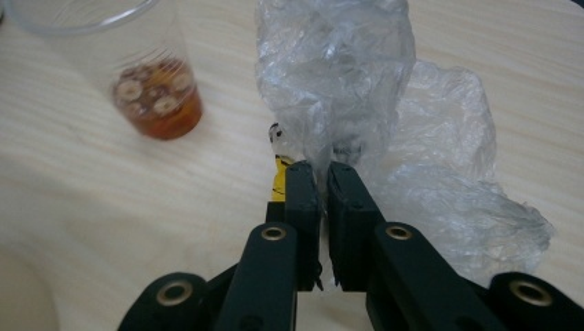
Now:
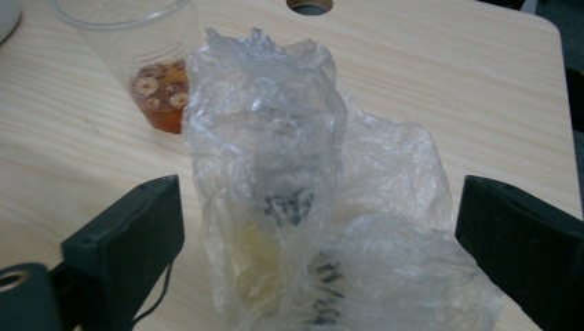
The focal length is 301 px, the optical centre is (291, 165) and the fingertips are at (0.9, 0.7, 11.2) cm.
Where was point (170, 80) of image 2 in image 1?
[154, 84]
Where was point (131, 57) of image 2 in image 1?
[110, 60]
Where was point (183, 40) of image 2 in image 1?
[166, 38]
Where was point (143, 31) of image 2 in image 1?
[120, 30]
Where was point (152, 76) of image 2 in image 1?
[136, 79]
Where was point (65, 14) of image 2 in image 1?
[27, 21]
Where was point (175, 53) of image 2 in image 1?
[159, 52]
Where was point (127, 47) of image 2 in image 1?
[104, 50]
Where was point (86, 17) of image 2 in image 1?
[51, 21]
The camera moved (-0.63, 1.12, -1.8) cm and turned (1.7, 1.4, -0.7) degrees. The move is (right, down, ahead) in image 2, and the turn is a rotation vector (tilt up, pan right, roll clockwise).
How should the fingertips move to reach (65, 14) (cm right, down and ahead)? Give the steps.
In image 1: (27, 21)
Lens distortion: small
Without the rotation = (27, 21) rotated by (-1.7, -1.4, 0.7) degrees = (19, 26)
Parallax in x = 19 - 65 = -46 px
Pixels from centre = 19 - 291 = -272 px
Depth = (focal length × move right - pixels from centre × move ahead) / parallax = (301 × (-0.63) - (-272) × (-1.8)) / (-46) = (-189.63 - 489.6) / (-46) = -679.23 / (-46) = 14.8 cm
Right of the camera ≈ -11.3 cm
Down from the camera ≈ -7.5 cm
From the fingertips = (right, down, depth) - fingertips = (-11.3, -7.5, 14.8) - (0.9, 0.7, 11.2) = (-12.2, -8.2, 3.6) cm
Between the fingers? no
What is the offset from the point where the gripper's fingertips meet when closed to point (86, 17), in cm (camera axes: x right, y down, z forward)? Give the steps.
In image 1: (51, 21)
Lens distortion: small
Without the rotation = (51, 21) rotated by (-1.7, -1.4, 0.7) degrees = (44, 26)
Parallax in x = 44 - 86 = -42 px
Pixels from centre = 44 - 291 = -247 px
Depth = (focal length × move right - pixels from centre × move ahead) / parallax = (301 × (-0.63) - (-247) × (-1.8)) / (-42) = (-189.63 - 444.6) / (-42) = -634.23 / (-42) = 15.1 cm
Right of the camera = (x - centre x) × depth / focal length = (86 - 291) × 15.1 / 301 = -10.3 cm
Down from the camera = (y - centre y) × depth / focal length = (17 - 165) × 15.1 / 301 = -7.4 cm
From the fingertips = (right, down, depth) - fingertips = (-10.3, -7.4, 15.1) - (0.9, 0.7, 11.2) = (-11.2, -8.1, 3.9) cm
Between the fingers? no
